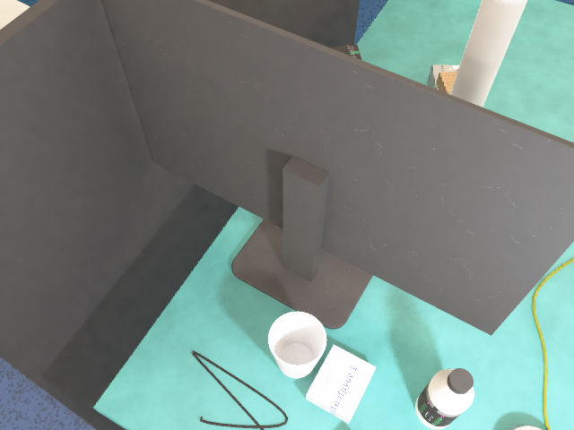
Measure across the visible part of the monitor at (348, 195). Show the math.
Actual size: about 61.5 cm
Edges: (140, 114), (546, 272)
Size in pixels = sqrt((546 - 140)^2 + (272 - 114)^2) = 436 px
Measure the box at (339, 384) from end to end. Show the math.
Actual size: about 9.0 cm
Edges: (326, 410), (355, 356)
Size in pixels = sqrt((355 - 326)^2 + (410 - 356)^2) = 61 px
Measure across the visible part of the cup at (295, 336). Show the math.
Actual size: about 8.8 cm
Edges: (284, 314), (312, 368)
Size in pixels = sqrt((312 - 284)^2 + (368 - 314)^2) = 61 px
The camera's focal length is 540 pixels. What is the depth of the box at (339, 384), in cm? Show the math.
Depth = focal length * actual size / size in pixels = 540 * 9.0 / 61 = 79.7 cm
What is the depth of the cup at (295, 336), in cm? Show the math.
Depth = focal length * actual size / size in pixels = 540 * 8.8 / 61 = 77.9 cm
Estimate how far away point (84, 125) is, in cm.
75.9
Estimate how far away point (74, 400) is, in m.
1.06
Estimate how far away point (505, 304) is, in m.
0.70
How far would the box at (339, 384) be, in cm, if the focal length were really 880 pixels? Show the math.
Depth = focal length * actual size / size in pixels = 880 * 9.0 / 61 = 129.8 cm
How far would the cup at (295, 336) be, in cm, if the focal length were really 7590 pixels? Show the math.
Depth = focal length * actual size / size in pixels = 7590 * 8.8 / 61 = 1095.0 cm
